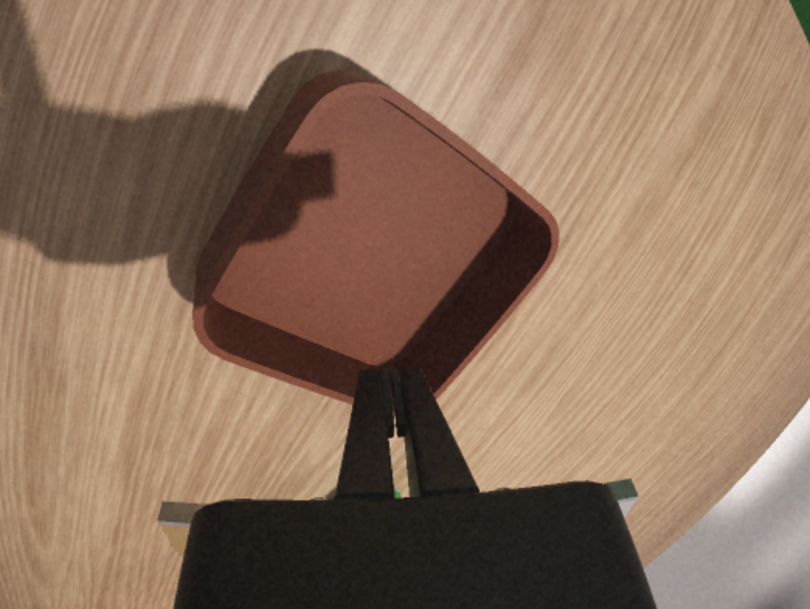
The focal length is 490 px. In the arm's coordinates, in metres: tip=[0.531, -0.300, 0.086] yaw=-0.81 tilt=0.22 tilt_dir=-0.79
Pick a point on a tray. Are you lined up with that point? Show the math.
Tray: pixel (366, 246)
Going straight down, the gripper lands at: (328, 236)
Error right in the image ~ 0.017 m
Error up in the image ~ -0.007 m
Image right, in the arm's axes = (cos(yaw), sin(yaw)) = (cos(-0.81), sin(-0.81)) = (0.689, -0.724)
Image up, in the arm's axes = (-sin(yaw), cos(yaw)) = (0.724, 0.689)
Move = error right * image right + error up * image up = 0.017 * (0.689, -0.724) + (-0.007) * (0.724, 0.689) = (0.007, -0.017) m
New position = tip + move = (0.531, -0.300) + (0.007, -0.017) = (0.538, -0.317) m
Length of the move = sqrt(0.007**2 + (-0.017)**2) = 0.018 m
Lined up (within 0.02 m)? 0.018 < 0.02, so yes
